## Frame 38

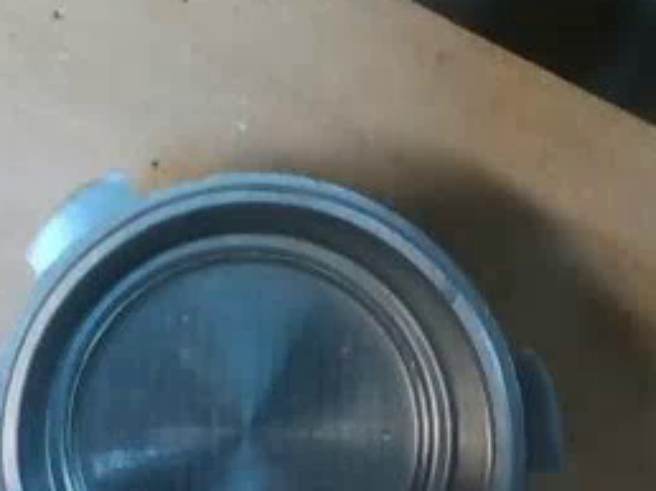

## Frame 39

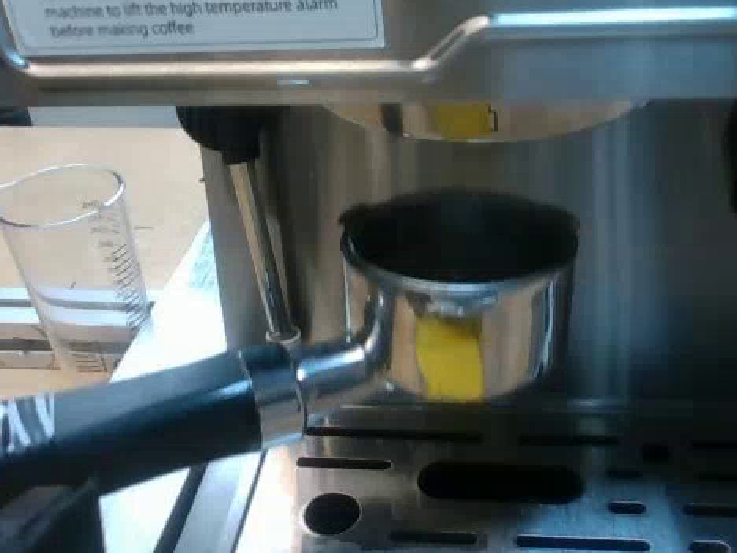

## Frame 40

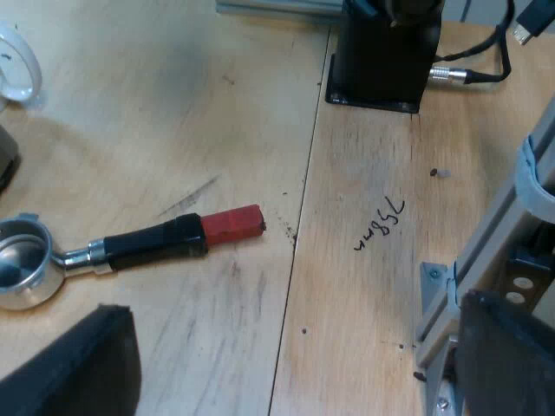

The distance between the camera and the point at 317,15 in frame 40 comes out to 608 millimetres.
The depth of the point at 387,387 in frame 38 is 186 millimetres.
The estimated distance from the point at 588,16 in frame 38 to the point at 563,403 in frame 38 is 60 millimetres.
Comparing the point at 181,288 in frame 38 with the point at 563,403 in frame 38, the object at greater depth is the point at 563,403 in frame 38.
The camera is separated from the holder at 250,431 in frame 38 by 185 millimetres.
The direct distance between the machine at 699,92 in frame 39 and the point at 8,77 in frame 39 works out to 131 millimetres.
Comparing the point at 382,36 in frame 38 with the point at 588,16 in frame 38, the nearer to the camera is the point at 588,16 in frame 38.
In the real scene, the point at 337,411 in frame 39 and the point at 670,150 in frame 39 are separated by 155 millimetres, point to point.
